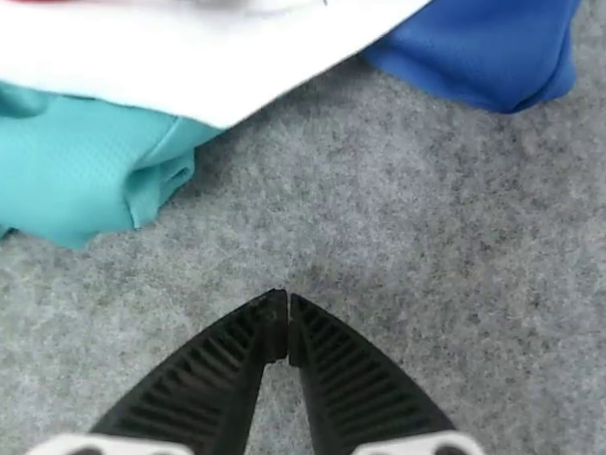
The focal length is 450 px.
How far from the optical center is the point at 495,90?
133 millimetres

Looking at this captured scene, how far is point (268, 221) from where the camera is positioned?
0.464 feet

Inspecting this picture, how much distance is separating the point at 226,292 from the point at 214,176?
0.119ft

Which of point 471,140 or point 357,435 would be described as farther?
point 471,140

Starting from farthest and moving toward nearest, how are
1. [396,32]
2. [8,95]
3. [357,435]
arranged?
[396,32] > [8,95] > [357,435]

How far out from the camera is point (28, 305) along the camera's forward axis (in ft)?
0.452

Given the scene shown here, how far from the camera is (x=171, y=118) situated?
0.111 m

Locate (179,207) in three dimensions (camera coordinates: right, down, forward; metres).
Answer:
(-0.038, -0.006, 0.141)

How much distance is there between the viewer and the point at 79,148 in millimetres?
105

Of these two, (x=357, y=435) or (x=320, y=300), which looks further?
(x=320, y=300)

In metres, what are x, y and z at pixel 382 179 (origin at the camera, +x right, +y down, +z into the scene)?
(0.025, -0.015, 0.143)

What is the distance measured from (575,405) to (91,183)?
151mm

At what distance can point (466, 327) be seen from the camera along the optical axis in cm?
13.9

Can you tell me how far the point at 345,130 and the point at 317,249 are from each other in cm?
3.9

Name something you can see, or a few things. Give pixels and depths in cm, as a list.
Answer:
- blue shirt (480, 48): 12.8 cm
- teal shirt (79, 169): 10.5 cm

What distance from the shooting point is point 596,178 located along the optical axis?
0.144 metres

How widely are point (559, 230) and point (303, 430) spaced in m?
0.101

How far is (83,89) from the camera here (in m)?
0.109
